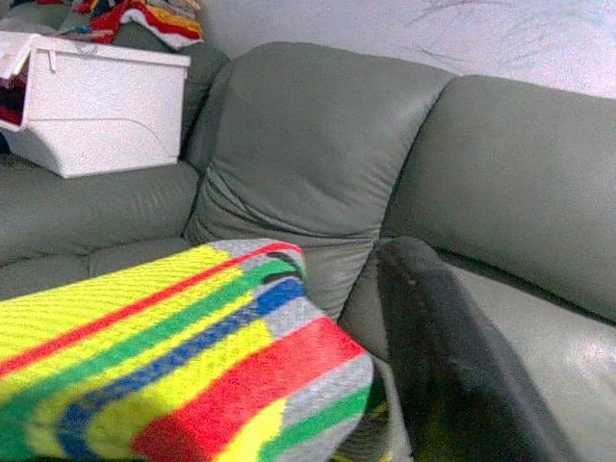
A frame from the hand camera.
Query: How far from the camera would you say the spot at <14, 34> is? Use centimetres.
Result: around 75cm
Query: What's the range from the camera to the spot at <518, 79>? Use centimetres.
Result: around 84cm
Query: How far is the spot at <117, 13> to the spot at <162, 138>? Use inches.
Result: around 14in
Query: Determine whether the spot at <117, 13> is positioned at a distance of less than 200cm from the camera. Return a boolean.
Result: true
